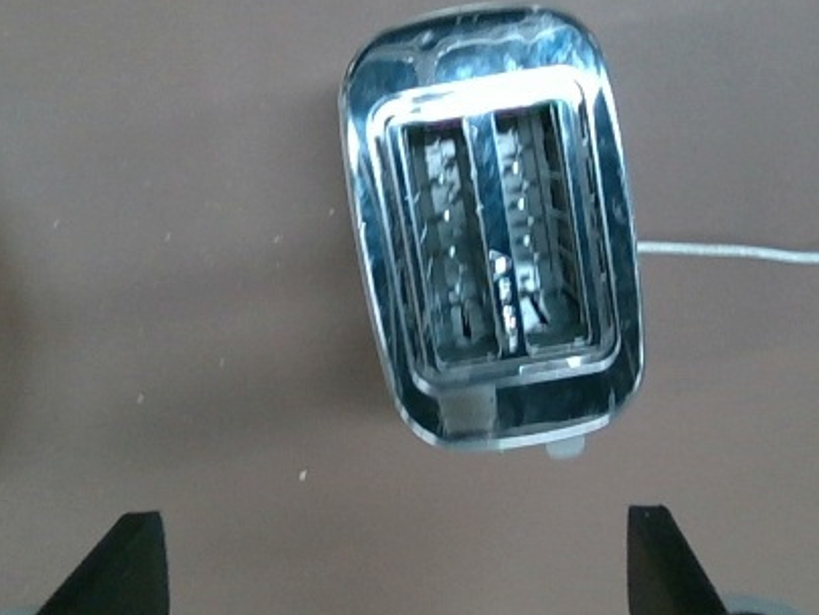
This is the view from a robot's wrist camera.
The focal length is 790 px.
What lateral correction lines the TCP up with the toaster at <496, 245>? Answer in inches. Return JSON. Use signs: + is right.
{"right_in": 1.6}
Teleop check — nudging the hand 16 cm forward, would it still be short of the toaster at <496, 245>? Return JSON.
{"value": true}
